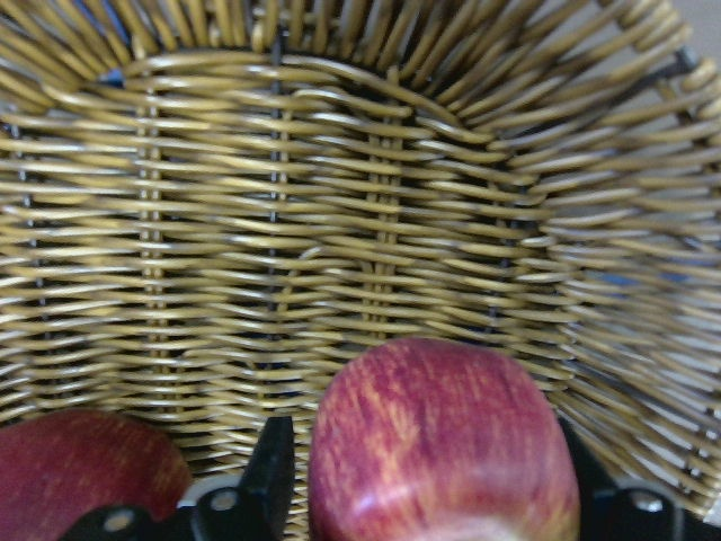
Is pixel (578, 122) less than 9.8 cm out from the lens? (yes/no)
no
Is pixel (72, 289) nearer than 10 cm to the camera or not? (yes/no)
no
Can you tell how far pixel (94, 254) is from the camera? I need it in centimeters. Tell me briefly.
Around 16.9 cm.
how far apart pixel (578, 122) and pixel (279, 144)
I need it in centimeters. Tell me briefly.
I get 9.1 cm.
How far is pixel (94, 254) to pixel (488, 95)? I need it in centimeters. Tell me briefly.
About 13.5 cm apart.
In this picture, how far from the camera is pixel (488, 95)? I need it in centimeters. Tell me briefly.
The depth is 16.3 cm.
